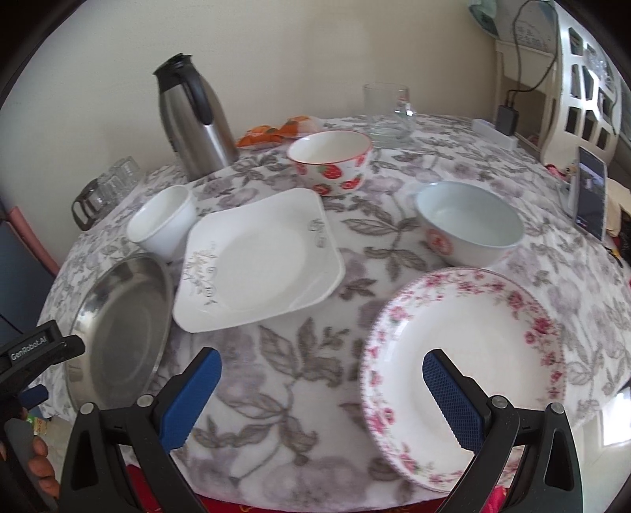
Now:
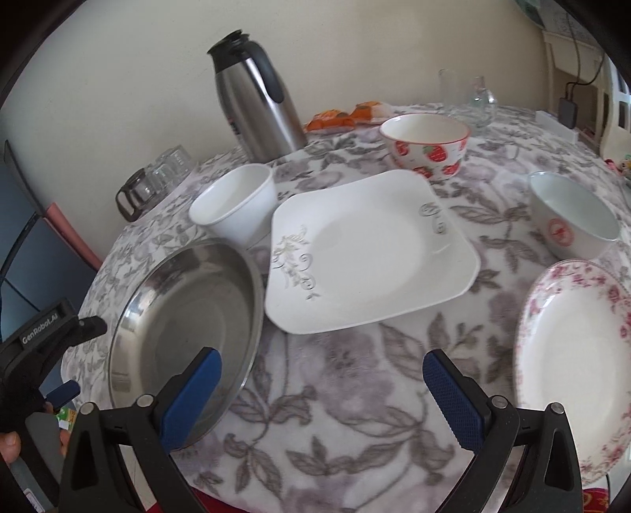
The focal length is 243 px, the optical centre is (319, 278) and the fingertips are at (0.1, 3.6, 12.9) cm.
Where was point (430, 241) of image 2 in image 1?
[310, 254]
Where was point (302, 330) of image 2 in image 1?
[197, 329]
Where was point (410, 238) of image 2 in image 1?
[295, 251]
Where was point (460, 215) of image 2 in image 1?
[350, 227]
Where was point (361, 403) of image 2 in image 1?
[241, 390]
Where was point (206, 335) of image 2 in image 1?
[138, 335]
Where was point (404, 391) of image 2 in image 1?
[274, 382]
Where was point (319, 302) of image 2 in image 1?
[214, 307]
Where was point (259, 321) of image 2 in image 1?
[167, 323]
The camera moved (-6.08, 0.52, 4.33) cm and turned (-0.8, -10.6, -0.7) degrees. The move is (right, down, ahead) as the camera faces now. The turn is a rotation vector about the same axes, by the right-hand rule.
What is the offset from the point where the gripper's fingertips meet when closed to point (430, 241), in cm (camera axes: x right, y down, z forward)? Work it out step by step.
In image 1: (310, 254)
Lens distortion: too large to triangulate
Depth by eye: about 19.7 cm
Right of the camera: about 9.7 cm
Down from the camera: about -3.3 cm
From the fingertips = (right, down, depth) - fingertips = (9.7, -3.3, 19.7) - (0.1, 3.6, 12.9) = (9.6, -6.9, 6.8) cm
Would the fingertips close on that exact spot? no
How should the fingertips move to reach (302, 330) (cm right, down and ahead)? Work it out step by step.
In image 1: (197, 329)
Lens distortion: too large to triangulate
Depth by eye: about 16.5 cm
Right of the camera = (x - centre x) * depth / focal length = (302 - 319) * 16.5 / 243 = -1.2 cm
Down from the camera = (y - centre y) * depth / focal length = (330 - 278) * 16.5 / 243 = 3.5 cm
From the fingertips = (right, down, depth) - fingertips = (-1.2, 3.5, 16.5) - (0.1, 3.6, 12.9) = (-1.3, -0.1, 3.6) cm
Would the fingertips close on that exact spot? no
